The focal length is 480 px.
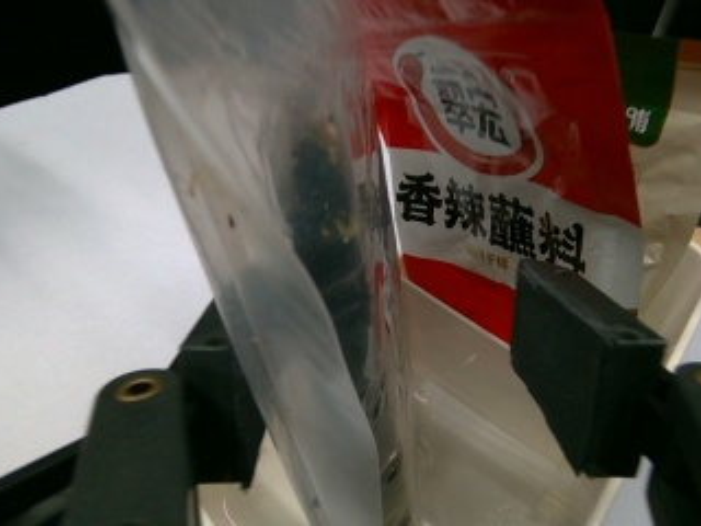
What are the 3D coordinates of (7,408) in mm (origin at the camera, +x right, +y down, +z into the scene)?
(-194, 83, 269)

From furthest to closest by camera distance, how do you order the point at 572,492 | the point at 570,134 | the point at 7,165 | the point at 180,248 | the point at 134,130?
the point at 134,130 → the point at 7,165 → the point at 180,248 → the point at 572,492 → the point at 570,134

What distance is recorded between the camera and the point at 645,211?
223 millimetres

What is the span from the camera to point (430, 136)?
221mm

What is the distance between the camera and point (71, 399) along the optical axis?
0.894 ft

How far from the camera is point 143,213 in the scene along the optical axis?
0.403 m

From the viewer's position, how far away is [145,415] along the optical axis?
61mm

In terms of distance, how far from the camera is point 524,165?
18.3 centimetres

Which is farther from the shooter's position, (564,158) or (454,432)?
(454,432)

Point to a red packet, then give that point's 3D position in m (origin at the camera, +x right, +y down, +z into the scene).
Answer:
[509,165], at (0.064, -0.039, 0.190)

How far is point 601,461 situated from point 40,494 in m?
0.081

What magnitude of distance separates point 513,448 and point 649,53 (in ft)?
0.623

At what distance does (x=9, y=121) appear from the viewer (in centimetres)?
53.0

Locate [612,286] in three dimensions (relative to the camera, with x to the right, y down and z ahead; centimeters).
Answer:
(9.2, 0.8, 16.5)

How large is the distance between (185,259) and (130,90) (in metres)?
0.345

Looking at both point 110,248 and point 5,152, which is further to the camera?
point 5,152

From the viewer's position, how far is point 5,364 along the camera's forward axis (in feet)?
0.954

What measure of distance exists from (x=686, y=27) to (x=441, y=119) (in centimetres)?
172.7
